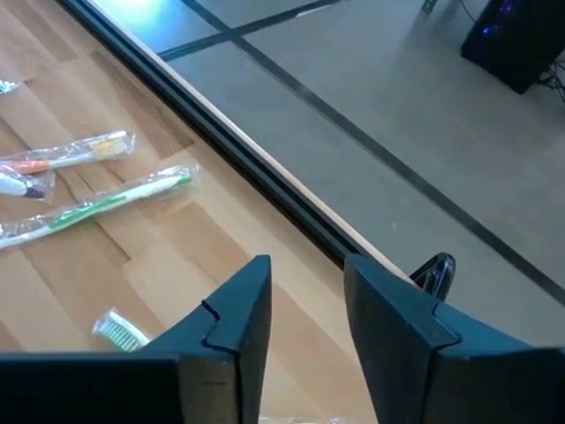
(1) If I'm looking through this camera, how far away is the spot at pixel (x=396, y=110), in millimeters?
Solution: 1895 millimeters.
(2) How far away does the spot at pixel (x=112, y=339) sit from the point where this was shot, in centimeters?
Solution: 25.7 centimeters.
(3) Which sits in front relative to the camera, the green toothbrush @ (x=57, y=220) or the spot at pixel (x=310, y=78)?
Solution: The green toothbrush @ (x=57, y=220).
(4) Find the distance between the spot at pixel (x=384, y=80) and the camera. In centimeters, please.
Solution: 201.8 centimeters.
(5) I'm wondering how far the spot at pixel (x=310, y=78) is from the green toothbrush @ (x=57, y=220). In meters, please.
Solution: 1.754 meters.
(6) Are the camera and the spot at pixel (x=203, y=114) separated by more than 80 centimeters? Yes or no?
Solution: No.
